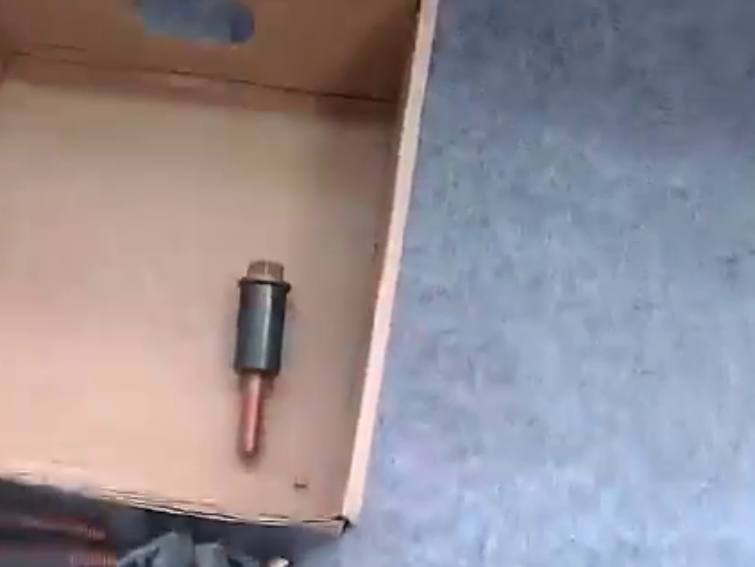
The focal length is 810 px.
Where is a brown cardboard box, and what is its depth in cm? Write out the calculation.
Location: (70, 181)
Opposite edges: (71, 491), (144, 28)
Size in pixels = √((144 − 71)² + (491 − 28)²) = 469 px
Physical size ≈ 19.5 cm
Distance from the camera = focal length × physical size ÷ size in pixels = 810 × 19.5 ÷ 469 = 33.7 cm
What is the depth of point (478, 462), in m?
0.31
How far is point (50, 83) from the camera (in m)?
0.35
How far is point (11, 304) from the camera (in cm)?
33.4
